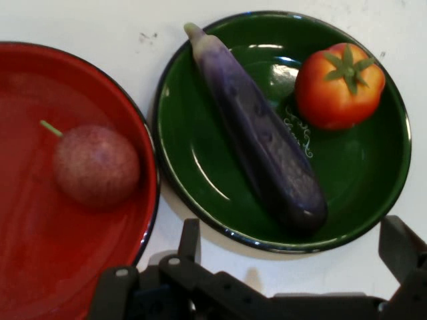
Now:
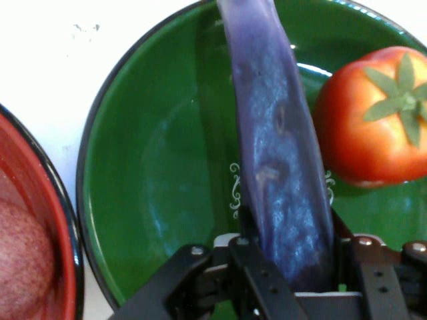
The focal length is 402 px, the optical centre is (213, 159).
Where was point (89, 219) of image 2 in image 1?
[162, 141]
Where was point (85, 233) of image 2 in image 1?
[160, 152]
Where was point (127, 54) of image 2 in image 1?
[181, 47]
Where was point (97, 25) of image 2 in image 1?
[155, 34]
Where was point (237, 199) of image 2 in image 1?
hidden
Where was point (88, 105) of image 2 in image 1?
[151, 83]
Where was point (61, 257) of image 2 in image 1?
[146, 162]
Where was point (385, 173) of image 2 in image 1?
[338, 113]
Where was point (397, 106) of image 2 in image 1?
[343, 73]
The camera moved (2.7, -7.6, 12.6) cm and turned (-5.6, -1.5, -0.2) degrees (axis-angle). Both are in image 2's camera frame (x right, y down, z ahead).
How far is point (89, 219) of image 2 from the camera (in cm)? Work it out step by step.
Same point in image 1: (162, 141)
Lens distortion: small
Without the rotation = (162, 141) rotated by (5.6, 1.5, 0.2) degrees = (172, 101)
Disparity in y = 101 - 219 = -118 px
Pixels from centre = 101 - 159 = -58 px
Depth = (focal length * move down - pixels from centre * move ahead) / disparity = (402 * (-7.6) - (-58) * 12.6) / (-118) = (-3055.2 - (-730.8)) / (-118) = -2324.4 / (-118) = 19.7 cm
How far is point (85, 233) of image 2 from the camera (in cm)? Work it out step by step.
Same point in image 1: (160, 152)
Lens distortion: small
Without the rotation = (160, 152) rotated by (5.6, 1.5, 0.2) degrees = (170, 112)
Disparity in y = 112 - 233 = -121 px
Pixels from centre = 112 - 159 = -47 px
Depth = (focal length * move down - pixels from centre * move ahead) / disparity = (402 * (-7.6) - (-47) * 12.6) / (-121) = (-3055.2 - (-592.2)) / (-121) = -2463 / (-121) = 20.4 cm
